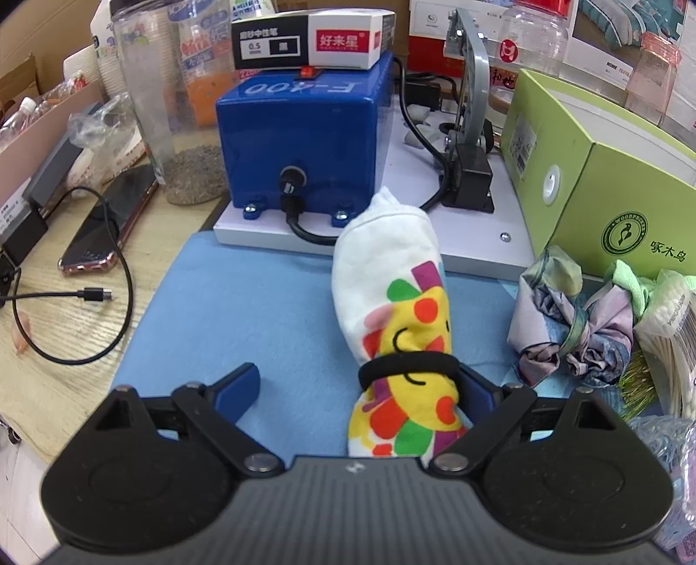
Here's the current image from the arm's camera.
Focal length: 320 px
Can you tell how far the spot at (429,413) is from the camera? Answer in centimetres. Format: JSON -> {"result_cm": 10.9}
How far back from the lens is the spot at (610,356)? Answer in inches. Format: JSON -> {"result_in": 4.9}
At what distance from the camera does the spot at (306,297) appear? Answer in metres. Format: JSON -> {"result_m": 0.181}
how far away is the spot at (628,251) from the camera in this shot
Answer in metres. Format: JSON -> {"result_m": 0.153}
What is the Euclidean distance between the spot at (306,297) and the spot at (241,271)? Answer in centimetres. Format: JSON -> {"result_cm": 4.7}
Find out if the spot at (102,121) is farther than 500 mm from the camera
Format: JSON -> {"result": false}
